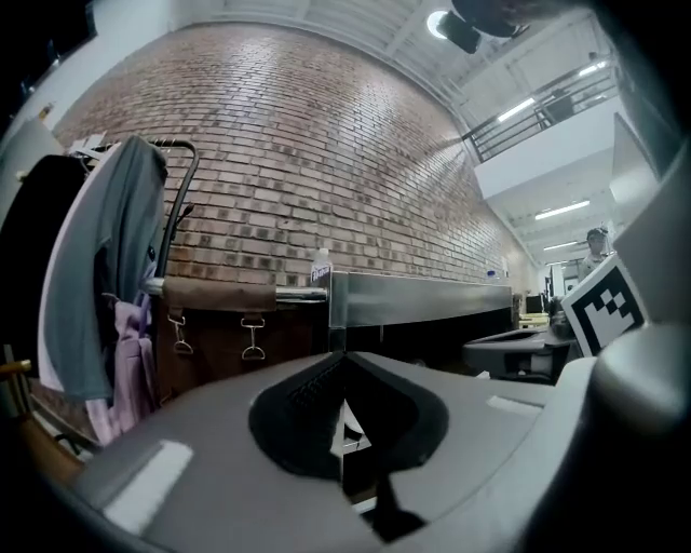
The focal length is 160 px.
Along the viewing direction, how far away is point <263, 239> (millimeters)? 601 mm
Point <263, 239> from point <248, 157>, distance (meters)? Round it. 0.43 m
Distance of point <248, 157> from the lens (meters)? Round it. 0.60 m
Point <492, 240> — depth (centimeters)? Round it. 182 cm
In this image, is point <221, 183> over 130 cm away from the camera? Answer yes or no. no
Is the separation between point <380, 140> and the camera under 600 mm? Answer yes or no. no
